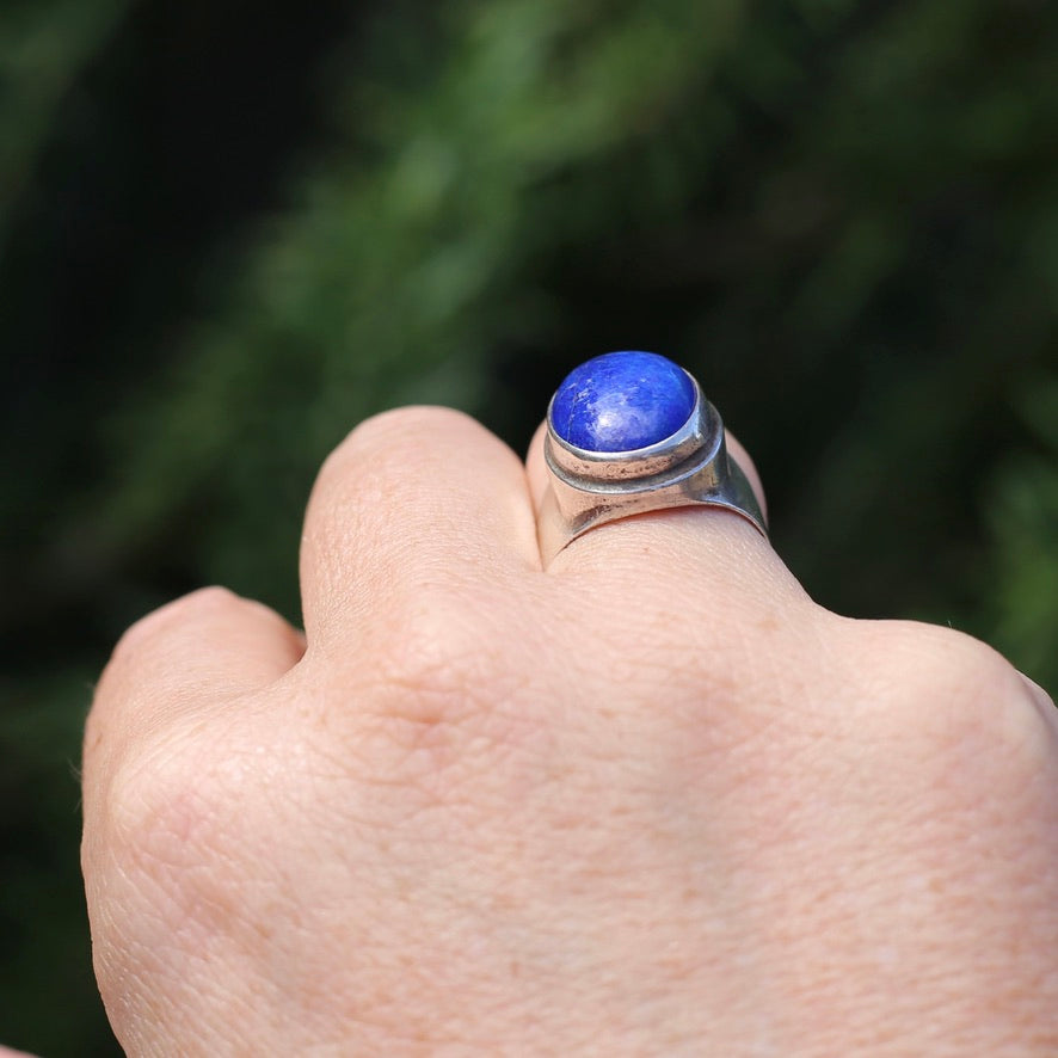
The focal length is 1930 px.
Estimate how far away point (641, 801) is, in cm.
16.6
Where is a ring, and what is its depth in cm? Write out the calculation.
Pixel: (634, 449)
Edge pixels: (543, 454), (723, 442)
Apparent size = √((723 - 543)² + (454 - 442)²) = 180 px
Actual size ≈ 1.7 cm
Depth = focal length · actual size / apparent size = 1930 · 1.7 / 180 = 18.2 cm
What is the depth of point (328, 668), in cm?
17.4
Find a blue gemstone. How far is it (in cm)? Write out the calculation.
Pixel: (622, 401)
Edge pixels: (551, 416), (693, 388)
Apparent size = √((693 - 551)² + (416 - 388)²) = 145 px
Actual size ≈ 1.4 cm
Depth = focal length · actual size / apparent size = 1930 · 1.4 / 145 = 18.6 cm
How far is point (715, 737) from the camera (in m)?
0.17
